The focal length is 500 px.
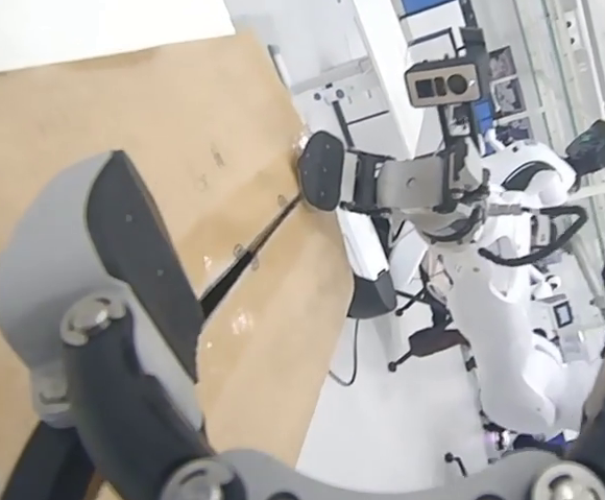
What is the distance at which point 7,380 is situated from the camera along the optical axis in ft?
0.561

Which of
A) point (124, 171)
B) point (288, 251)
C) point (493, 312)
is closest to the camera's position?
point (124, 171)

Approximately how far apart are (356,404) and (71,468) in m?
2.588

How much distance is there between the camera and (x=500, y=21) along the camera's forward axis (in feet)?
20.023

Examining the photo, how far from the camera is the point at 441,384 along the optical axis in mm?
3932

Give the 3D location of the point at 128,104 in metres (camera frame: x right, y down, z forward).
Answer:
(-0.080, -0.067, 0.235)

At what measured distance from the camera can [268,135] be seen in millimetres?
359

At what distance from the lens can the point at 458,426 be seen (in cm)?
410.4

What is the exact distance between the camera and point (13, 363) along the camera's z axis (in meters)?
0.173

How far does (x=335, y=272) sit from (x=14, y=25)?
0.314 metres

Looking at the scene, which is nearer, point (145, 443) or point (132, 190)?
point (145, 443)

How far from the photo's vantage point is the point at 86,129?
0.686ft

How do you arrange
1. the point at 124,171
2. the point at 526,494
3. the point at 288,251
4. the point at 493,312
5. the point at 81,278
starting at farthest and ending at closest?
the point at 493,312, the point at 288,251, the point at 124,171, the point at 81,278, the point at 526,494

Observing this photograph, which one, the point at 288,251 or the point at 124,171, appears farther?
the point at 288,251

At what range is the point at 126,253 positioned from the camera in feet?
0.314

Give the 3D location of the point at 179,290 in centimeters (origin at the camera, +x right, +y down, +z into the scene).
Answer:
(-2.6, 0.8, 11.5)

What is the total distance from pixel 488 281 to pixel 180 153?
0.293 metres

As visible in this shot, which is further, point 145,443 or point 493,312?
point 493,312

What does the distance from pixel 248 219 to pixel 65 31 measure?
26.4cm

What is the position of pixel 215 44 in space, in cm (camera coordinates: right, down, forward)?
(-5.7, -13.2, 31.7)

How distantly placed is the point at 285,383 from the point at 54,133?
0.629 feet

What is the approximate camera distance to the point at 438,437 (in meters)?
3.591
